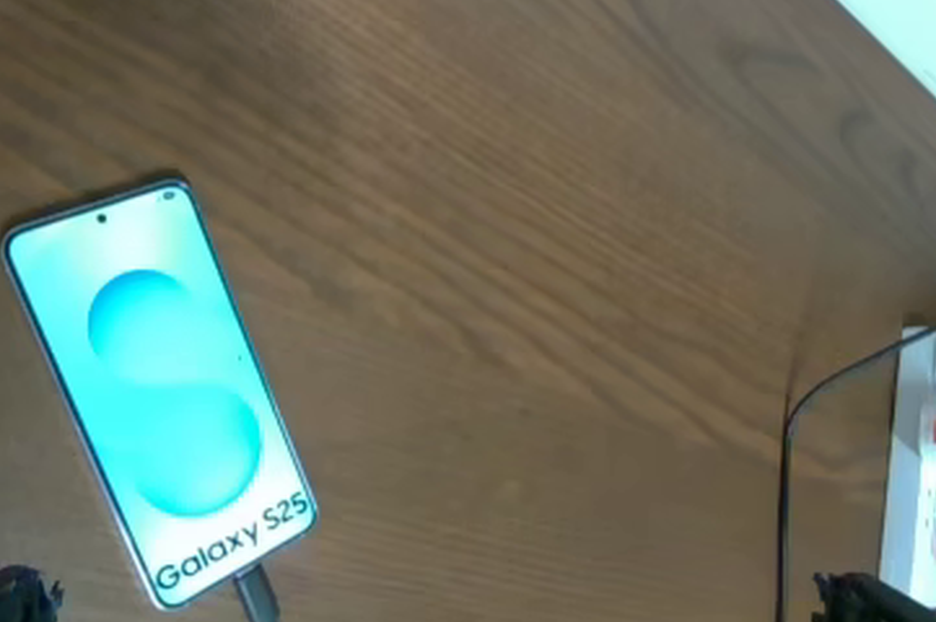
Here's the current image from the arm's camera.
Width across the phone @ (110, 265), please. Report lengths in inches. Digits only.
3

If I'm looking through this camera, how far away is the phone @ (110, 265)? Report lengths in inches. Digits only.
12

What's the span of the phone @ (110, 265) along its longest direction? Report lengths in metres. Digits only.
0.14

